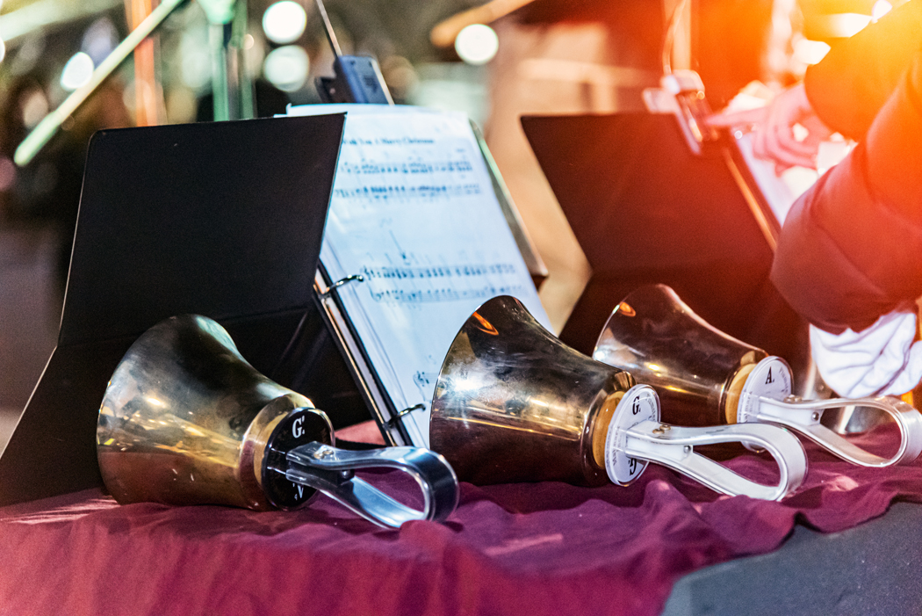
closer to camera: the surface at column 313, row 262 or the bell with white handle seen at column 571, row 415? bell with white handle seen at column 571, row 415
How far are the sheet music page seen at column 416, row 243 and the bell with white handle seen at column 571, row 415 from each other? I need it in centimetres. 29.1
Camera distance of the sheet music page seen at column 416, row 243? I need it in centimetres. 98.5
From this vantage point, how far off is the surface at column 385, row 379? I need it in centimetres. 90.4
How far is the surface at column 3, row 493 from me, looking through this camera? I need it in centimetres. 78.4
what depth is the surface at column 835, row 271 at
I need it in centimetres. 82.9
